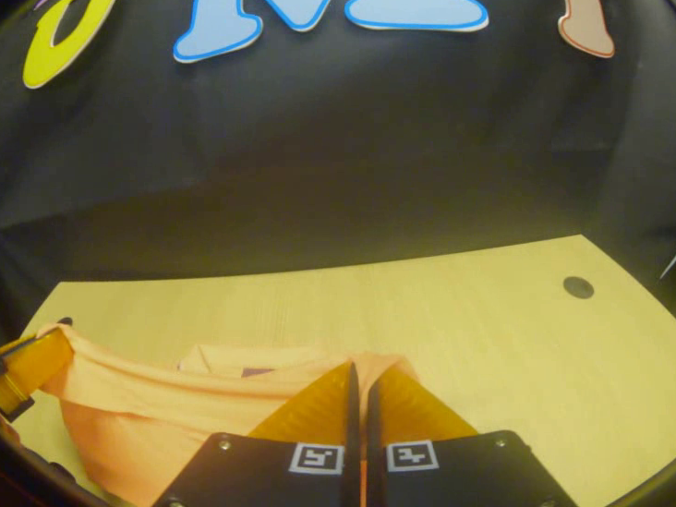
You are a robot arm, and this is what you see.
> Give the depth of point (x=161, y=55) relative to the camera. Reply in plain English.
About 22.2 cm from the camera.
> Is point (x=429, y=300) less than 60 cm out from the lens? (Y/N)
Y
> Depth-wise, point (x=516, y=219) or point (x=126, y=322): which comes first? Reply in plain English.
Looks like point (x=126, y=322).
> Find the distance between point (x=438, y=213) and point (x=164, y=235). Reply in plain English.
38.3 cm
